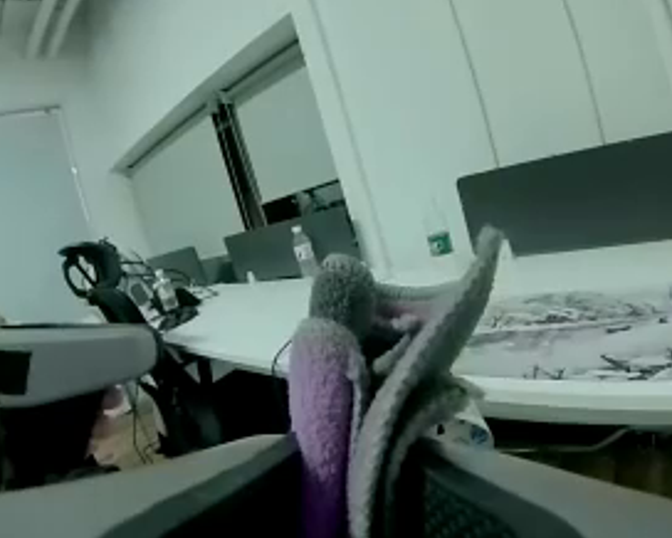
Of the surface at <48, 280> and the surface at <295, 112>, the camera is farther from the surface at <48, 280>.
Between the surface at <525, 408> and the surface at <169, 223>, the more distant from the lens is the surface at <169, 223>.
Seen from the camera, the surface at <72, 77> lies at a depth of 8.0 feet.
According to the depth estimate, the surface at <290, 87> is 5.3 feet from the camera.
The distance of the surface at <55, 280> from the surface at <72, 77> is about 5.3 feet.
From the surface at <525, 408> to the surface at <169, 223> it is 8.6 feet.
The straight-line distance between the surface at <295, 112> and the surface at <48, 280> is 7.3 feet.
